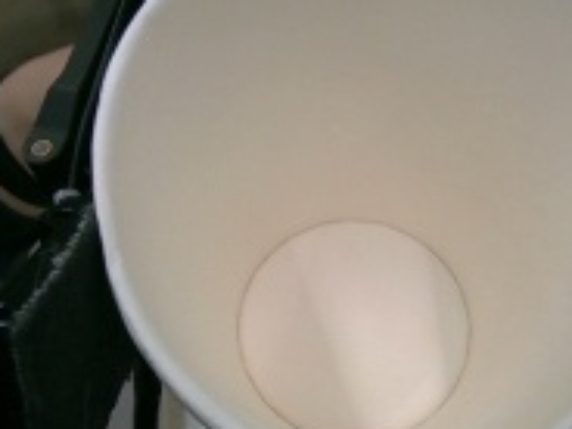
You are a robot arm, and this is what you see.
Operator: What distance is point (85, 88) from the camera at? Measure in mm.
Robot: approximately 170 millimetres
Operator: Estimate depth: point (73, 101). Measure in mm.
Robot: approximately 167 millimetres
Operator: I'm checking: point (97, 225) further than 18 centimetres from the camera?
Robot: no
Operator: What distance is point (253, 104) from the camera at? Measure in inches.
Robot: approximately 4.6 inches
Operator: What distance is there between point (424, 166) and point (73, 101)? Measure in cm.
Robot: approximately 8.9 centimetres
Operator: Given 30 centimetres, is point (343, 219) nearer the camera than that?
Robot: yes
